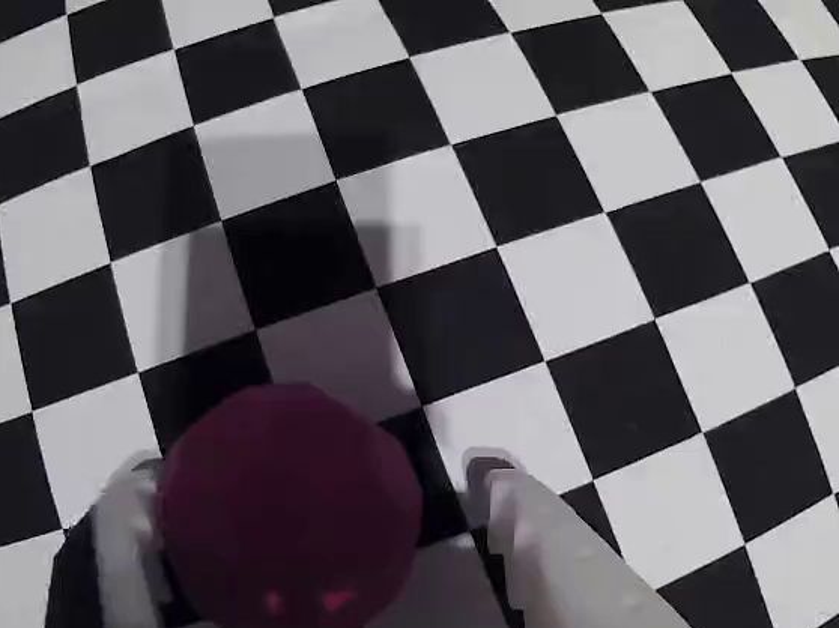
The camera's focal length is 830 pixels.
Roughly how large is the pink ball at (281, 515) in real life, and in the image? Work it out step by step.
True size ≈ 3.3 cm
Edge pixels: (174, 449), (398, 588)
Size in the image = √((398 - 174)² + (588 - 449)²) = 264 px
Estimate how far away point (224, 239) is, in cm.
13.3
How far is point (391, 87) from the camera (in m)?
0.14
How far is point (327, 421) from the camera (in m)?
0.10
